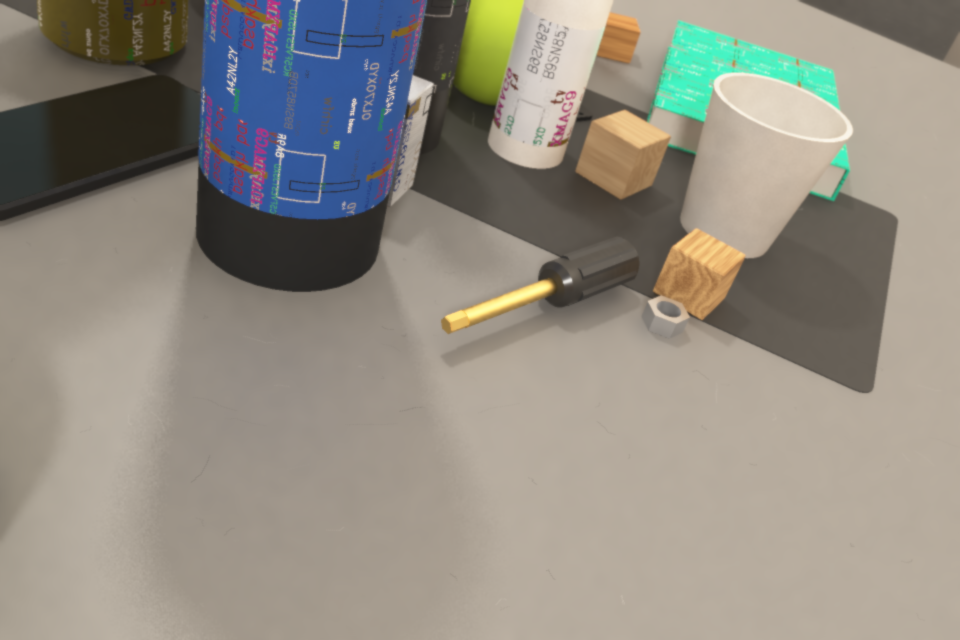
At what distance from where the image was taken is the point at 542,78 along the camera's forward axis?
52.1cm

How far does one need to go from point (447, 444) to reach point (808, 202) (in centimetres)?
36.5

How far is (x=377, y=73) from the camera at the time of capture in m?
0.358

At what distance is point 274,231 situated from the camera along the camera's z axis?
0.390m

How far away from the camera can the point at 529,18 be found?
1.673 ft

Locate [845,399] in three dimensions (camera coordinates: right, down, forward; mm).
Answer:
(179, 39, 443)

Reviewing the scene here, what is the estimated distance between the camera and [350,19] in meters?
0.336

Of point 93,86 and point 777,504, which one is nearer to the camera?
point 777,504

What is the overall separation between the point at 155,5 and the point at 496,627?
0.409 m

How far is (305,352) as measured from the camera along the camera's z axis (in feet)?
1.251

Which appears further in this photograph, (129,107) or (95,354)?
(129,107)

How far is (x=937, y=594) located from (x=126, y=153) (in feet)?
1.367

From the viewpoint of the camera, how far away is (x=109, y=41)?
20.53 inches

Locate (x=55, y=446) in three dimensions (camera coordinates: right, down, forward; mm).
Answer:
(-148, 44, 315)

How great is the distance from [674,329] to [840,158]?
9.97 inches

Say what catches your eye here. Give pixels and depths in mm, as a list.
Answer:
- cube [619,38]: 723 mm
- nut [665,317]: 445 mm

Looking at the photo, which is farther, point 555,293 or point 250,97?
point 555,293

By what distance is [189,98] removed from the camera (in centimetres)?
51.1
